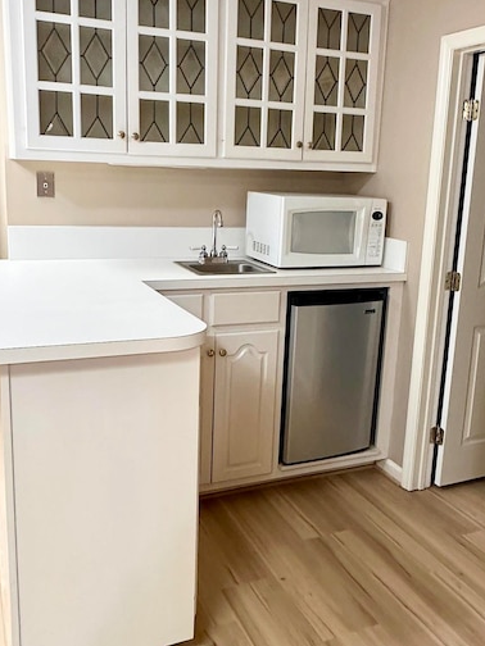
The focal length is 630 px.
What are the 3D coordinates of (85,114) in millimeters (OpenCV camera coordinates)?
(-640, -854, 2591)

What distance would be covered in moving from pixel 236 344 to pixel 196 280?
33 centimetres

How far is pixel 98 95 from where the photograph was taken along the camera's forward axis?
2.60 m

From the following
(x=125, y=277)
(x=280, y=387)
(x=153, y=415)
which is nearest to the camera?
(x=153, y=415)

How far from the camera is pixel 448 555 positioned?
2450 millimetres

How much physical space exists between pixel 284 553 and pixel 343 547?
236 millimetres

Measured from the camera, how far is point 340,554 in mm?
2447

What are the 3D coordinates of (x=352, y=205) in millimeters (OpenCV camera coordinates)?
(502, -538, 2856)

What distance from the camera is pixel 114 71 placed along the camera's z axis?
257 centimetres

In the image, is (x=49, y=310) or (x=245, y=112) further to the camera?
(x=245, y=112)

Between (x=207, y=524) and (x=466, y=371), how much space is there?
4.36 feet

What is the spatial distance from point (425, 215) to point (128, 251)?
4.54 feet

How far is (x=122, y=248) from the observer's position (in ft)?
9.93

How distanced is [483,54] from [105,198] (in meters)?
1.77

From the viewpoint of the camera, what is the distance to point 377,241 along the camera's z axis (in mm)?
2950

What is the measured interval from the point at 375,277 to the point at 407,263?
0.18 m

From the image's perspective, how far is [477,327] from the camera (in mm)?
2826

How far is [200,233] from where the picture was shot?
315cm

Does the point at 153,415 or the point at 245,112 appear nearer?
the point at 153,415

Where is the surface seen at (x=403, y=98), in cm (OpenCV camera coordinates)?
(75, -104, 287)

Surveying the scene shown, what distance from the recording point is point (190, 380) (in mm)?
1718

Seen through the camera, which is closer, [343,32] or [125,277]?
[125,277]

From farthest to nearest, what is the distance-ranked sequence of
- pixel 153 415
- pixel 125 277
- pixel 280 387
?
pixel 280 387 → pixel 125 277 → pixel 153 415
